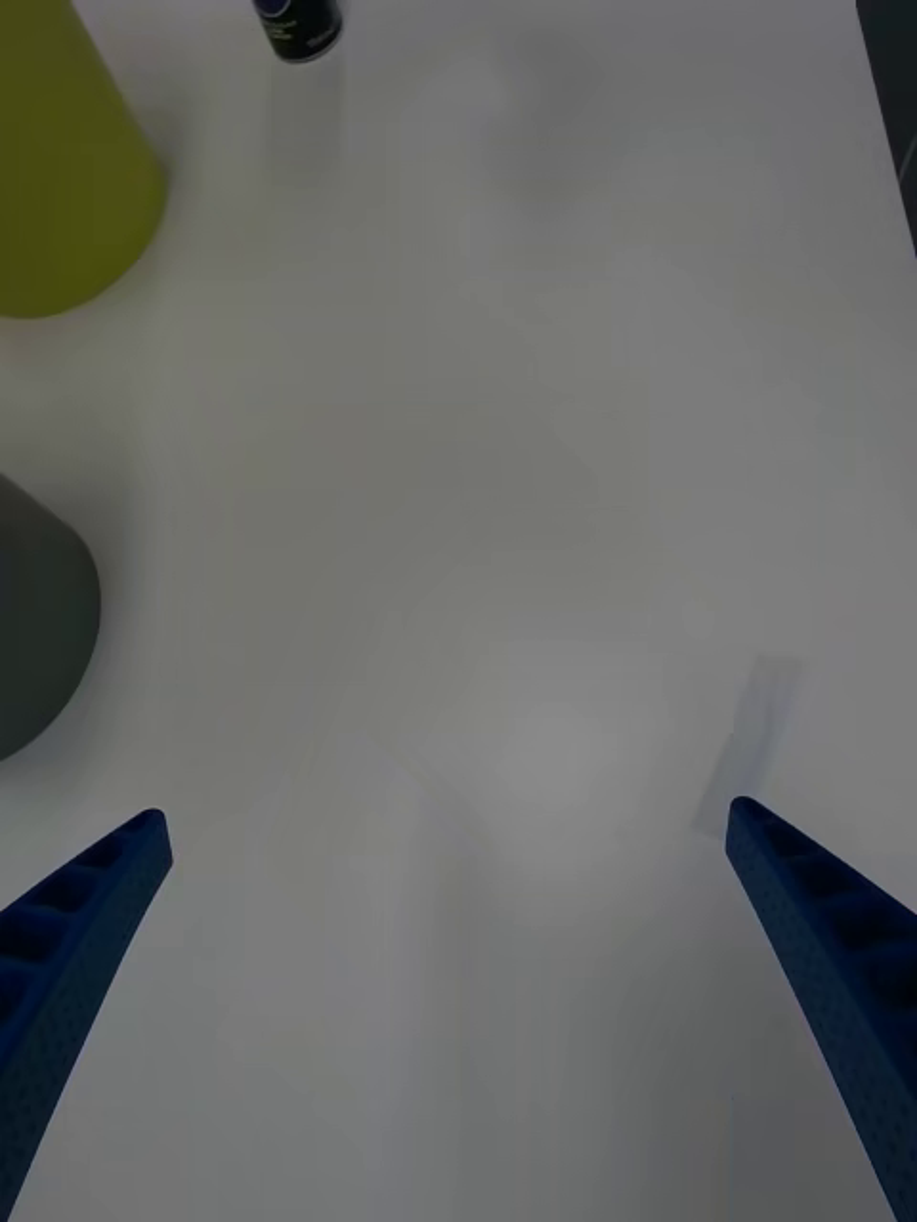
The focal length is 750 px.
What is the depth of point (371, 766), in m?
0.360
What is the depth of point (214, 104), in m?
0.524
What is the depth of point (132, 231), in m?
0.484
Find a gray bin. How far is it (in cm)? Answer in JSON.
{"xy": [29, 611], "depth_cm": 35.5}
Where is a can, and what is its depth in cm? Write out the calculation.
Pixel: (302, 25)
Endpoints: (264, 31), (341, 31)
Span in pixels = 341 − 264 = 77 px
True span ≈ 5.2 cm
Distance = focal length × true span / span in pixels = 750 × 5.2 / 77 = 50.6 cm
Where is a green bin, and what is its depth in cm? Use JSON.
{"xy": [58, 172], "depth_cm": 42.4}
